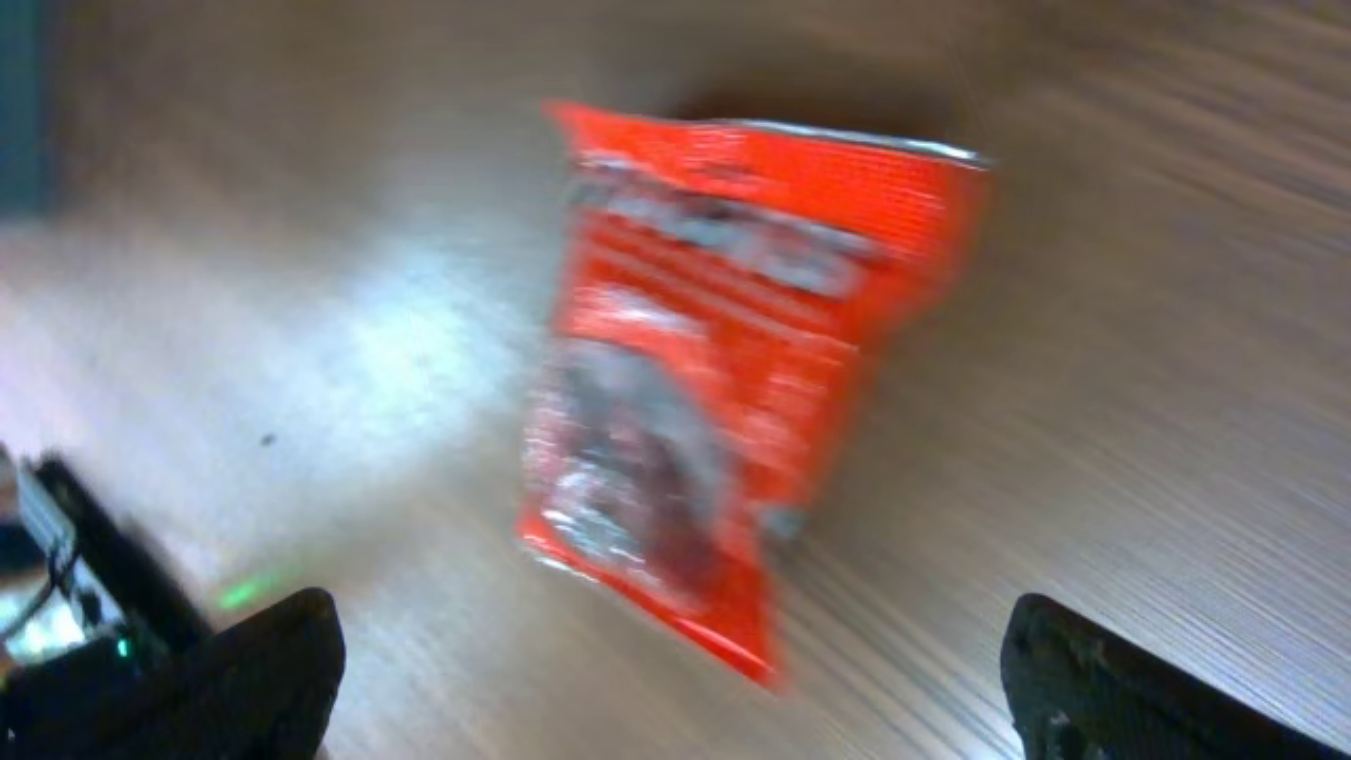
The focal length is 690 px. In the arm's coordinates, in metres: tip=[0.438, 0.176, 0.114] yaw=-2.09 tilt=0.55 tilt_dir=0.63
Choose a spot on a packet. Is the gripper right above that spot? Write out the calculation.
Packet: at (767, 233)
Where the gripper would land: (876, 423)
Error right in the image: about -0.026 m
Error up in the image: about 0.054 m
Image right, in the arm's axes = (cos(yaw), sin(yaw)) = (cos(-2.09), sin(-2.09)) = (-0.496, -0.868)
Image up, in the arm's axes = (-sin(yaw), cos(yaw)) = (0.868, -0.496)
Move = error right * image right + error up * image up = -0.026 * (-0.496, -0.868) + 0.054 * (0.868, -0.496) = (0.060, -0.004) m
Target = tip + move = (0.438, 0.176) + (0.060, -0.004) = (0.498, 0.172) m
Distance to move = sqrt(0.060^2 + (-0.004)^2) = 0.060 m
Lined up (within 0.02 m)? 0.060 >= 0.02, so no
